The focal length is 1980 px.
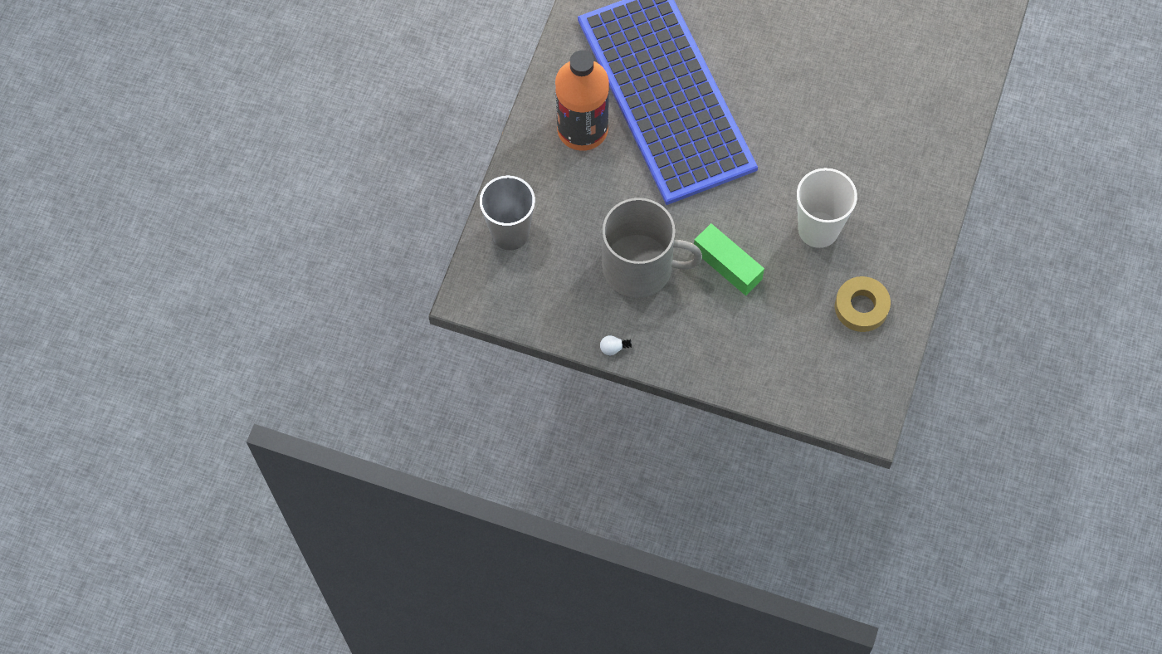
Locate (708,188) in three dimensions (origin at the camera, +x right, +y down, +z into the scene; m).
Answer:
(0.166, -0.180, 2.584)

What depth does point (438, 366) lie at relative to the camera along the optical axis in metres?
3.150

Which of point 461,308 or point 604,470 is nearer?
point 461,308

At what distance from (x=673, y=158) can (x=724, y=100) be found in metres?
0.112

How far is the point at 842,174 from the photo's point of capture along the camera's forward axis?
8.144 feet

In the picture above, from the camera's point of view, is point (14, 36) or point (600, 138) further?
point (14, 36)

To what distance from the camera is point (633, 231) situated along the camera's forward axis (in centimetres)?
255.0

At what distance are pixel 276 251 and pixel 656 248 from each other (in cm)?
89.9

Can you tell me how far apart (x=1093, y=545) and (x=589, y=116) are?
3.614 ft

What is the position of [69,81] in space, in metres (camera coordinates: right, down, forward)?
(-0.865, -0.414, 3.350)

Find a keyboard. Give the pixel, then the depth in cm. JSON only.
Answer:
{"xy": [667, 96], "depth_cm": 262.1}

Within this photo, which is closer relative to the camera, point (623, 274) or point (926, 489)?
point (623, 274)

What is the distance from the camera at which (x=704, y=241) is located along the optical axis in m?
2.522

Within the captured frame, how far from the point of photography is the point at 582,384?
3136 mm

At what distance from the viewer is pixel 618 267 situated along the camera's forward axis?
8.073ft

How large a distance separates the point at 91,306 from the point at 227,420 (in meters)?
0.302

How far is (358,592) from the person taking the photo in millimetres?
2380

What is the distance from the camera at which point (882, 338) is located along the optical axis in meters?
2.507
